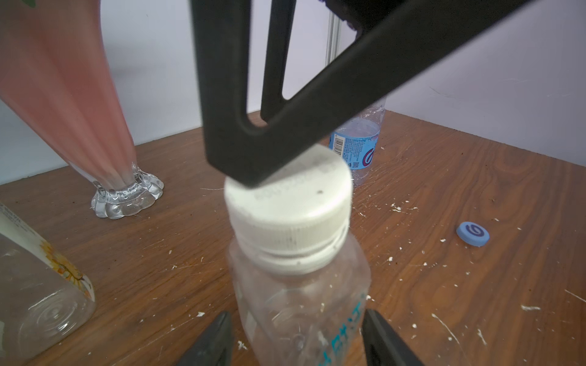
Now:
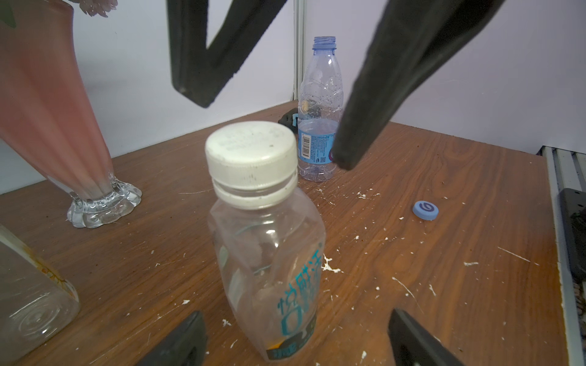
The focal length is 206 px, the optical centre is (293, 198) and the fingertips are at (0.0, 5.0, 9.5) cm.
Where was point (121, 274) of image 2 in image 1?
[138, 273]
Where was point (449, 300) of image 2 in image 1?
[504, 353]
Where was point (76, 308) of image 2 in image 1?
[91, 307]
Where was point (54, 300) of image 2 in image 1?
[71, 296]
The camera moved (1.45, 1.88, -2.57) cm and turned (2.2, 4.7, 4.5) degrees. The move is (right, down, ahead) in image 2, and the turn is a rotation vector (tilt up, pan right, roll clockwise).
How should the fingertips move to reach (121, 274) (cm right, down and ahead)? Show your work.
Same point in image 1: (138, 273)
Lens distortion: small
Without the rotation = (138, 273) rotated by (-2.2, -4.7, -4.5) degrees = (114, 301)
Parallax in y = 301 - 274 = 27 px
Pixels from centre = 301 - 198 = 103 px
Depth = (focal length * move down - pixels from centre * move ahead) / parallax = (206 * 1.88 - 103 * (-2.57)) / 27 = (387.28 - (-264.71)) / 27 = 651.99 / 27 = 24.1 cm
Right of the camera ≈ -20.3 cm
Down from the camera ≈ 8.2 cm
From the fingertips = (right, down, depth) - fingertips = (-20.3, 8.2, 24.1) - (0.0, 5.0, 9.5) = (-20.3, 3.2, 14.6) cm
Between the fingers? no
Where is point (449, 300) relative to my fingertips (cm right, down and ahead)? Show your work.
Same point in image 1: (504, 353)
Lens distortion: small
Without the rotation = (504, 353) rotated by (-2.2, -4.7, -4.5) degrees = (488, 337)
Parallax in x = 488 - 449 = 39 px
Pixels from centre = 488 - 293 = 195 px
Depth = (focal length * move right - pixels from centre * move ahead) / parallax = (206 * 1.45 - 195 * (-2.57)) / 39 = (298.7 - (-501.15)) / 39 = 799.85 / 39 = 20.5 cm
Right of the camera ≈ 15.7 cm
Down from the camera ≈ 9.4 cm
From the fingertips = (right, down, depth) - fingertips = (15.7, 9.4, 20.5) - (0.0, 5.0, 9.5) = (15.7, 4.4, 11.0) cm
Between the fingers? no
